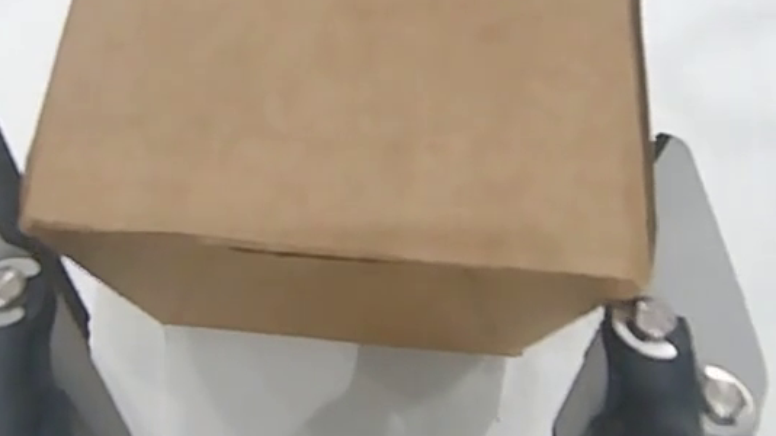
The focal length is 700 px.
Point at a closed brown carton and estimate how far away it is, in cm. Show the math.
Pixel: (352, 47)
Edge pixels: (55, 55), (646, 82)
Size in pixels = sqrt((646 - 55)**2 + (82 - 55)**2) = 592 px
Physical size ~ 8.0 cm
Distance from the camera = focal length * physical size / size in pixels = 700 * 8.0 / 592 = 9.5 cm
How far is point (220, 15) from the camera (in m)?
0.10
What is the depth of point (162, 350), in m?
0.16
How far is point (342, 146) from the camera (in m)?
0.09
